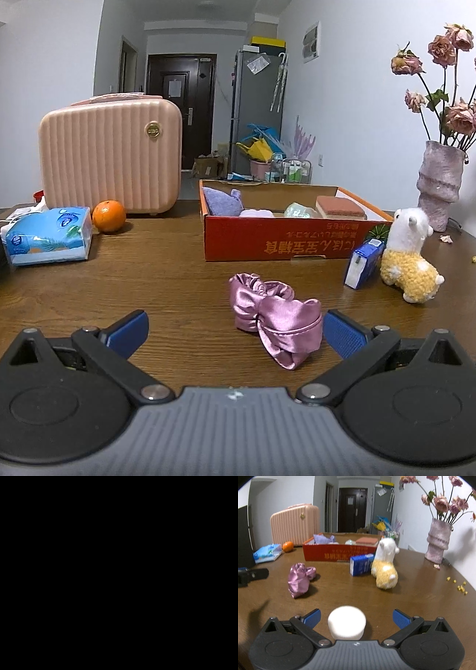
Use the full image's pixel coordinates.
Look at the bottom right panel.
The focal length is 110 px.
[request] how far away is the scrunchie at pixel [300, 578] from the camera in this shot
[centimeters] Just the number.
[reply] 23.4
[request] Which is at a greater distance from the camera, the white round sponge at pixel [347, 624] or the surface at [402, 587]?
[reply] surface at [402, 587]
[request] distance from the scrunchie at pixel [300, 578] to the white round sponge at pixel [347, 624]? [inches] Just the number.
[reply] 6.2
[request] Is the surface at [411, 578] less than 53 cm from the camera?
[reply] Yes.
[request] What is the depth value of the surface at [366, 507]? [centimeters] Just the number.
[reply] 379.7
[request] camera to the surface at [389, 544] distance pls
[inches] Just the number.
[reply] 10.0
